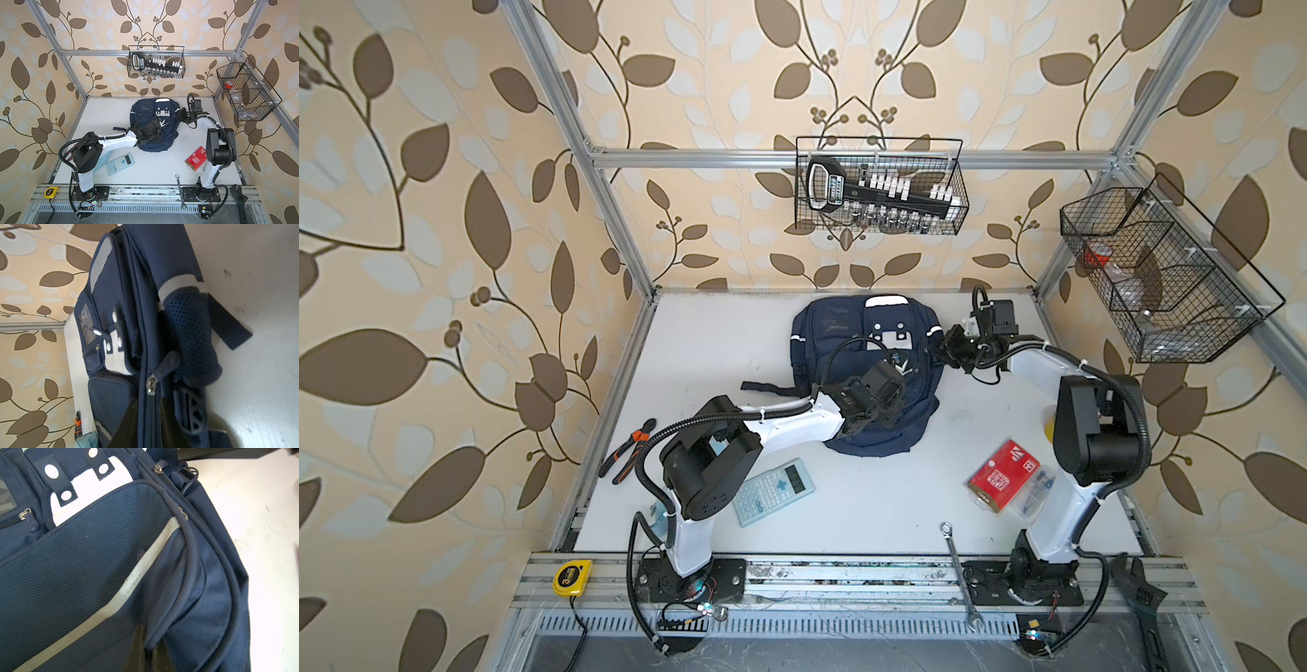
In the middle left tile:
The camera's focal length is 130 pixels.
Prompt: Depth estimate for the spot at pixel (x=22, y=341), please. Give it in inches.
Response: 24.9 in

Prompt: How much deeper does the spot at pixel (x=137, y=345) sit in the image than the metal slider located at (x=150, y=386), in inches?
Response: 0.9 in

Prompt: How much distance separates the camera from the spot at pixel (x=68, y=287), in inches?
Response: 17.6 in

Prompt: Is the spot at pixel (x=176, y=255) more remote from the camera than the spot at pixel (x=259, y=364)? (yes/no)
Response: No

Prompt: How far away from the viewer does the spot at pixel (x=234, y=369) sit, in inches?
Response: 5.8 in

Prompt: Camera distance of the spot at pixel (x=183, y=321), in inches?
Response: 4.0 in

